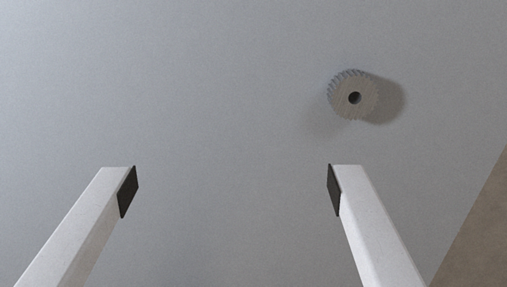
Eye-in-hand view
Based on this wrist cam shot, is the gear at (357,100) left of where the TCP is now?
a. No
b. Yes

a.

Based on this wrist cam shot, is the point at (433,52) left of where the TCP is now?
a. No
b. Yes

a.

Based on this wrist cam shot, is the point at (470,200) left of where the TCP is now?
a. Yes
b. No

b.

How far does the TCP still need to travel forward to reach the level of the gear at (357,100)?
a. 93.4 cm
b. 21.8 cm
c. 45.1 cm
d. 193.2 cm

b.

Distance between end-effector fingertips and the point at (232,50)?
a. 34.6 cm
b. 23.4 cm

b.

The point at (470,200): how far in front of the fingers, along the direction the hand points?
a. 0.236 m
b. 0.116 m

a.

